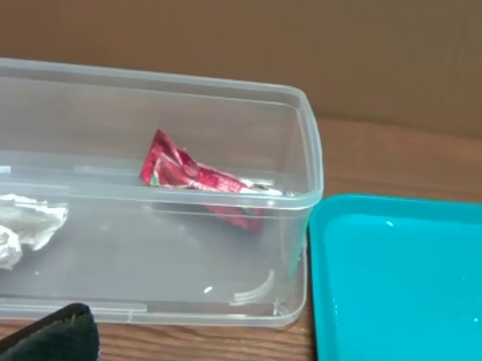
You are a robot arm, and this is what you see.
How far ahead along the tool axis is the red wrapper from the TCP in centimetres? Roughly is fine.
28 cm
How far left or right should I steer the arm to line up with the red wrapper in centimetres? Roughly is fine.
left 12 cm
